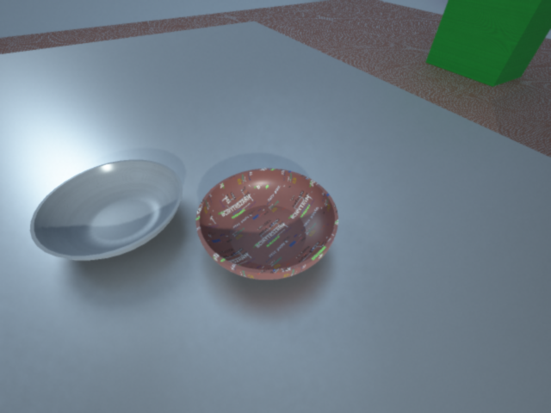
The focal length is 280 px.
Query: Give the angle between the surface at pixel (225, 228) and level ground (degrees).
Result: ~26°
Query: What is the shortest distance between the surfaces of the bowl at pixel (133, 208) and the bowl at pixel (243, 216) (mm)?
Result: ~22 millimetres
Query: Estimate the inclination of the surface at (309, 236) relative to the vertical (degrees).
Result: ~65°
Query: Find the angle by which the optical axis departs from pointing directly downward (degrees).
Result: ~45°
